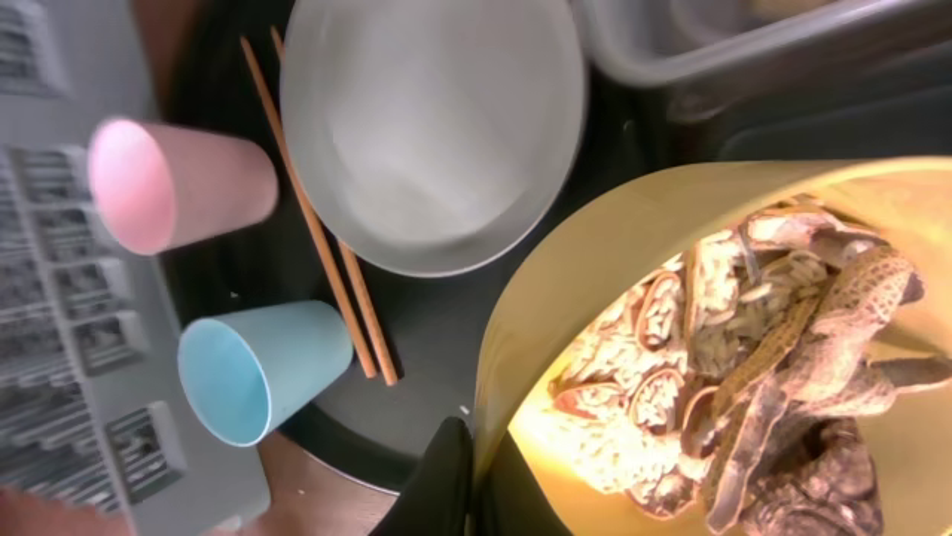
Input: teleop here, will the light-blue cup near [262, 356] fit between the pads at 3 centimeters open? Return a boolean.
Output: false
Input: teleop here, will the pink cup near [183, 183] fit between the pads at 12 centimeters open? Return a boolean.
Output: true
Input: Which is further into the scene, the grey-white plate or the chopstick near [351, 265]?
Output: the chopstick
